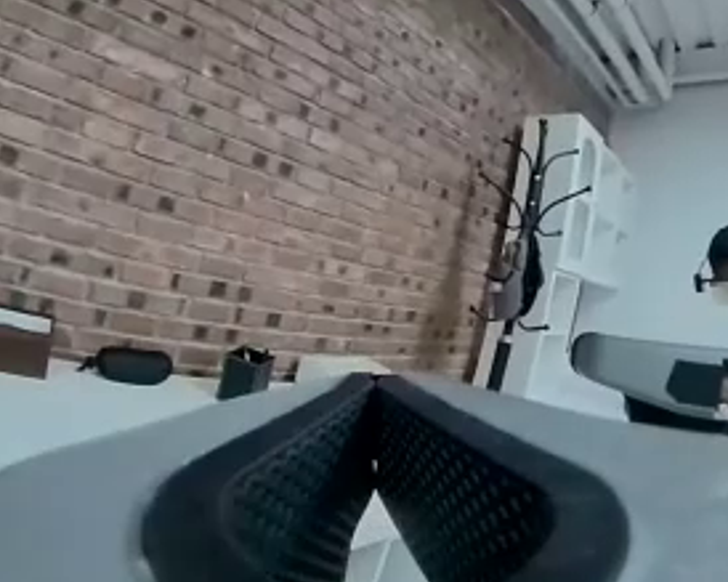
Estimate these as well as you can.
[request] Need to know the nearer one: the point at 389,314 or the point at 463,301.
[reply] The point at 389,314
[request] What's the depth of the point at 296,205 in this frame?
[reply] 1.10m
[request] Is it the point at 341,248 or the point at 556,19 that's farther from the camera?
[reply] The point at 556,19
